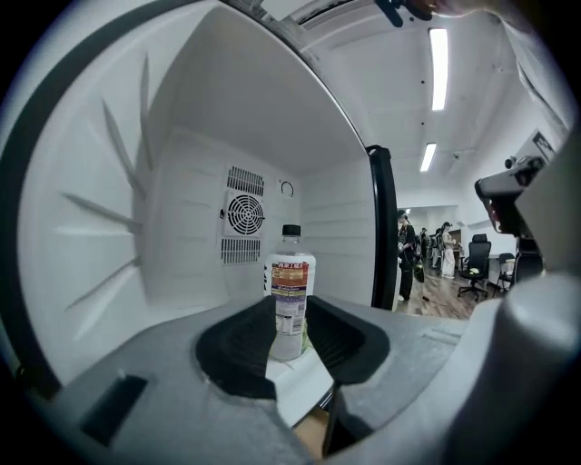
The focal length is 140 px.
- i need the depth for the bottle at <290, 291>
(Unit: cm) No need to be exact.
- About 18 centimetres
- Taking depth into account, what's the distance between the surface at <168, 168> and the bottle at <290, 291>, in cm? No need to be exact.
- About 27 centimetres
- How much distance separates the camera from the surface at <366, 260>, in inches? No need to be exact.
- About 11 inches
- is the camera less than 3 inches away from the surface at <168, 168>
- No
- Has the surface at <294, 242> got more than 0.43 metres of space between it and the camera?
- No
